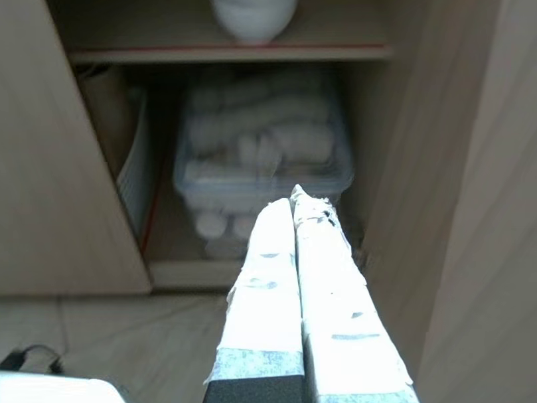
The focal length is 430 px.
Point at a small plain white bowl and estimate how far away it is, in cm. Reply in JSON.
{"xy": [254, 14], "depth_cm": 54.0}
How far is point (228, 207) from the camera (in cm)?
75.2
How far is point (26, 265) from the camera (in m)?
0.784
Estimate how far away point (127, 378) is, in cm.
81.8
